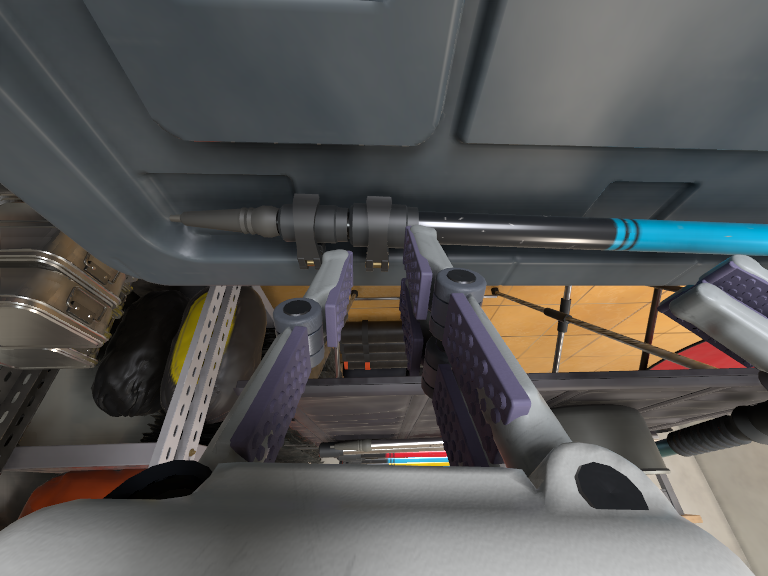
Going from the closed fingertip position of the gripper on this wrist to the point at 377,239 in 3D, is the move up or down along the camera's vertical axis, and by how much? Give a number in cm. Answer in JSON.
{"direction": "up", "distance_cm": 2.6}

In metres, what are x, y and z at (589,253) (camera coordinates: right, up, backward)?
(0.141, 0.024, -0.209)

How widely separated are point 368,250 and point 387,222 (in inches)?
0.77

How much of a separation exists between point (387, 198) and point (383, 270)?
0.137 feet

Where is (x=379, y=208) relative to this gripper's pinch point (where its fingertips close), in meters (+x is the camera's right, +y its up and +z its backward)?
(0.001, 0.042, -0.033)

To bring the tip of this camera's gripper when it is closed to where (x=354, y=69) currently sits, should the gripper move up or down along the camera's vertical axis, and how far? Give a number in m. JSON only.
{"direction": "up", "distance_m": 0.080}

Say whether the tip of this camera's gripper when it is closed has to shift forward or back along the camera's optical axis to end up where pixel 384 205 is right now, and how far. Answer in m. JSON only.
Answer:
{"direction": "forward", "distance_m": 0.034}

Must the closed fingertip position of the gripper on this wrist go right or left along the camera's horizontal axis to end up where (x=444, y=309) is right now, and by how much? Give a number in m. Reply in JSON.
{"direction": "right", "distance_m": 0.021}

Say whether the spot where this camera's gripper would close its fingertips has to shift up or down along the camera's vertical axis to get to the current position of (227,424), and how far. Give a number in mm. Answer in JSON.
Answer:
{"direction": "down", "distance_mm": 27}

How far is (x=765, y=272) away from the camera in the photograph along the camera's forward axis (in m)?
0.14

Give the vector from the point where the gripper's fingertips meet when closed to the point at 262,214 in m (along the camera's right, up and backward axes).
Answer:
(-0.064, 0.040, -0.038)

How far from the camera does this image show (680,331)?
1456 millimetres

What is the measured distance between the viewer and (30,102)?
0.388 ft

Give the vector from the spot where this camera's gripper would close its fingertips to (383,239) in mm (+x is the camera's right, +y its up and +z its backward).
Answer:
(3, 26, -35)

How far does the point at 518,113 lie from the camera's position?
0.437 feet

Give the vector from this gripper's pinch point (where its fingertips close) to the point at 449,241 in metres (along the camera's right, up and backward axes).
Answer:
(0.040, 0.026, -0.044)

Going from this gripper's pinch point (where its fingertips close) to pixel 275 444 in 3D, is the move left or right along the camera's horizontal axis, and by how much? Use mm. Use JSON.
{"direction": "left", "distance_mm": 22}

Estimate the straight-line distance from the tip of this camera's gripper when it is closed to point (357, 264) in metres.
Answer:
0.07

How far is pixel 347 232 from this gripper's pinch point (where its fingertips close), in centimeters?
5.4
